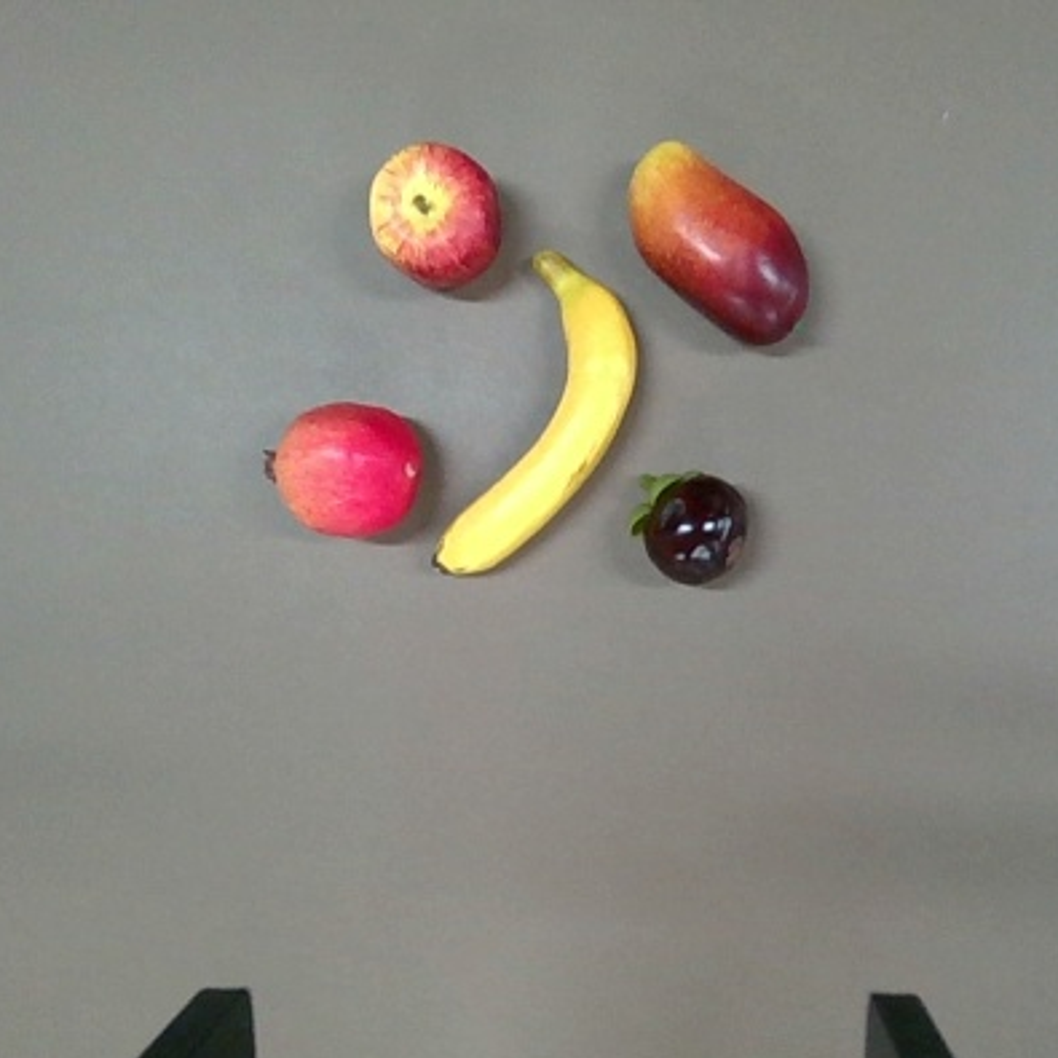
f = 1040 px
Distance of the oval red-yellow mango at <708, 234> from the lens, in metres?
0.541 m
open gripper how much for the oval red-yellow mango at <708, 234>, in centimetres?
6.3 cm
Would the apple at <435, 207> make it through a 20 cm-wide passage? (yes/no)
yes
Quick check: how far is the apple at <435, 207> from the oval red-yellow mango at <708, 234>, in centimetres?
14.4 cm
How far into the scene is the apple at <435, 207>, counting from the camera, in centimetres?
54.1 cm
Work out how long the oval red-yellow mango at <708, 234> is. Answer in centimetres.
11.6 cm
